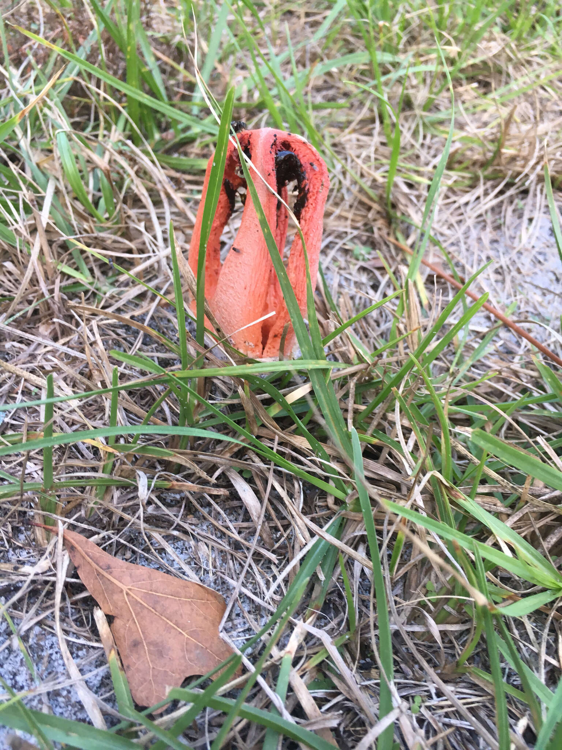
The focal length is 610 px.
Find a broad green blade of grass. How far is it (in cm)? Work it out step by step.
Location: (130, 89)
Edge pixels: (16, 28), (215, 134)
Span in pixels = √((215 - 16)² + (134 - 28)²) = 225 px
Actual span ≈ 8.2 cm
Depth = focal length × actual span / span in pixels = 610 × 8.2 / 225 = 22.2 cm
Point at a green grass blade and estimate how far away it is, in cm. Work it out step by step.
Location: (213, 204)
Edge pixels: (198, 341), (231, 87)
Span in pixels = √((231 - 198)² + (341 - 87)²) = 256 px
Actual span ≈ 6.4 cm
Depth = focal length × actual span / span in pixels = 610 × 6.4 / 256 = 15.2 cm
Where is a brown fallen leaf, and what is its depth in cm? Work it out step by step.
Location: (152, 619)
Edge pixels: (68, 531), (205, 674)
Span in pixels = √((205 - 68)² + (674 - 531)²) = 198 px
Actual span ≈ 4.6 cm
Depth = focal length × actual span / span in pixels = 610 × 4.6 / 198 = 14.2 cm
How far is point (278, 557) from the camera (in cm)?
15.9
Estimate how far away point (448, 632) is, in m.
0.151
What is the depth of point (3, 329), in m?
0.184
